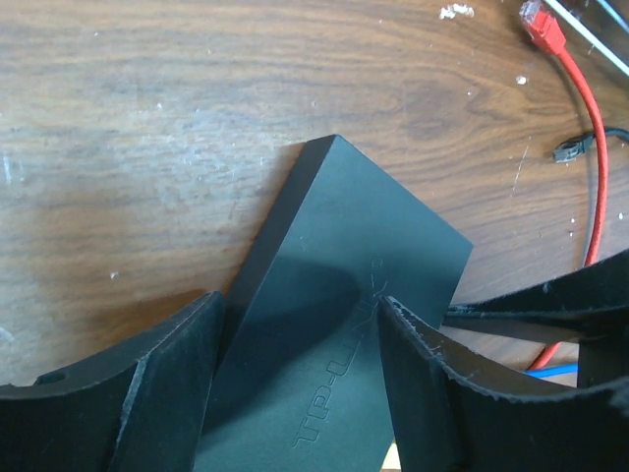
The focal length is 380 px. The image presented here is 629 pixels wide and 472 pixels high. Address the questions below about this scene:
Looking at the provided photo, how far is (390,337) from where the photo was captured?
0.398 ft

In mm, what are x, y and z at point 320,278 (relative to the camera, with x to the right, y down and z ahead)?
(0, 16, 151)

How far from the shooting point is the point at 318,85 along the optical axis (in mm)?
172

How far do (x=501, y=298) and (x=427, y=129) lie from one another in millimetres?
96

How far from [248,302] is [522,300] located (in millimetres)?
115

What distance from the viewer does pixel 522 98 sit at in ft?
0.81

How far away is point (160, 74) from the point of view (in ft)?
0.45

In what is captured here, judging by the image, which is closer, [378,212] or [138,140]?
[138,140]

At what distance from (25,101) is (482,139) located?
222mm

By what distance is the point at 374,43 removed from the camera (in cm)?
18.5

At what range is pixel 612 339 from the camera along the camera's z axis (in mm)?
156

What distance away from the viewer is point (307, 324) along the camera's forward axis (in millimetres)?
150

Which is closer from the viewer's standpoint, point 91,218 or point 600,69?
point 91,218

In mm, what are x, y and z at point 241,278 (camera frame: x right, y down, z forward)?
(-32, 16, 154)

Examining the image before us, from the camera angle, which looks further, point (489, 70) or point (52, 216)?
point (489, 70)

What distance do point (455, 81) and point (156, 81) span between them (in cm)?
16.0

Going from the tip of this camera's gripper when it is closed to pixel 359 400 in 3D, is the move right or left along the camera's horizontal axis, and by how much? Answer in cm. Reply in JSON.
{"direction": "right", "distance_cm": 2.5}

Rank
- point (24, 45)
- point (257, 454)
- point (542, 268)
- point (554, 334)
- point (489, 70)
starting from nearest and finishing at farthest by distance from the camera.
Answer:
point (24, 45) → point (257, 454) → point (554, 334) → point (489, 70) → point (542, 268)

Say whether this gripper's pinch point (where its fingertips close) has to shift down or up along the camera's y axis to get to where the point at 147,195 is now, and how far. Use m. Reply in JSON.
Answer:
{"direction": "up", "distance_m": 0.041}

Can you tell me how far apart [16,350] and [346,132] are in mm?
153

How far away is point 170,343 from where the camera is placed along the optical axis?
95mm

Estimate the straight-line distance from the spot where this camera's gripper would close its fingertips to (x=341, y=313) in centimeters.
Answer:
2.0

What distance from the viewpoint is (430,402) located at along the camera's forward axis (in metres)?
0.08

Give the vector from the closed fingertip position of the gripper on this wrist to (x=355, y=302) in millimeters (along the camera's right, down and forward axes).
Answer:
(23, 2, 12)

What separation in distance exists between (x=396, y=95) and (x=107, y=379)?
177 mm

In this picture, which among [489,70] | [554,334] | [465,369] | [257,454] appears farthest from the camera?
[489,70]

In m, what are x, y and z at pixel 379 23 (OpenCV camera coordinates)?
(0.029, -0.105, 0.185)
